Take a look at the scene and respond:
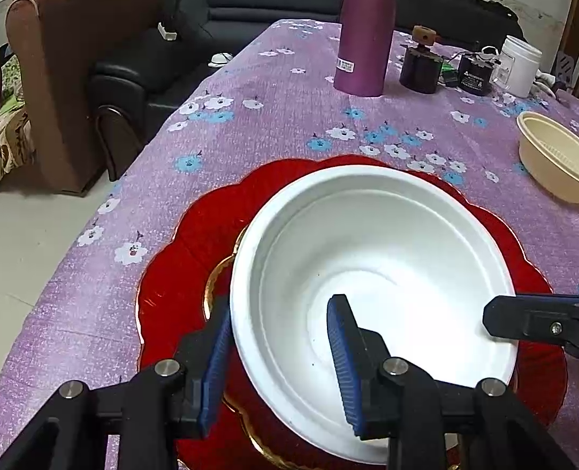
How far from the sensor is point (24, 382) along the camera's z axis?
118 millimetres

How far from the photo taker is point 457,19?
3.788 ft

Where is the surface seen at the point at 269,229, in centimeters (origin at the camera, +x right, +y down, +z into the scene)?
(-0.8, -0.2, 13.2)

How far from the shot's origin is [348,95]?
0.362 metres

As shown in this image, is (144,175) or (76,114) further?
(76,114)

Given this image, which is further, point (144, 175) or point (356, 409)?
point (144, 175)

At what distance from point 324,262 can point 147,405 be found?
11.0cm

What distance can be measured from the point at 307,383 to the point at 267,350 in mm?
28

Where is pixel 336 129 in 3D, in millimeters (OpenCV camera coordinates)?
(46, -103, 309)

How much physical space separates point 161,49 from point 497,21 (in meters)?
1.601

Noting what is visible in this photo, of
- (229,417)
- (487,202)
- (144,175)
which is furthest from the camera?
(487,202)

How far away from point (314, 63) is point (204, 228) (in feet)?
1.215

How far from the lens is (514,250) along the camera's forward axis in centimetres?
15.9

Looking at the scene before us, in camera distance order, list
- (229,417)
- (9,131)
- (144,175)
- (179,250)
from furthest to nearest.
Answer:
(9,131) > (144,175) > (179,250) > (229,417)

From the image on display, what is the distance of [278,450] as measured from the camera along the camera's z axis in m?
0.102

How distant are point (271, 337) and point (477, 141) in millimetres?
339

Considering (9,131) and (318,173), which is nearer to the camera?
(318,173)

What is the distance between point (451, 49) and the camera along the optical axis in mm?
603

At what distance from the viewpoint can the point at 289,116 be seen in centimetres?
31.1

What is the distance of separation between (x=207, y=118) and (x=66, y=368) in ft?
0.795

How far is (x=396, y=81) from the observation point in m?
0.424

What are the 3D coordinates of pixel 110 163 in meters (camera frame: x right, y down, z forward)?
(-0.801, -0.313, 1.292)

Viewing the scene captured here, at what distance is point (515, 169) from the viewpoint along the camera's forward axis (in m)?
0.301
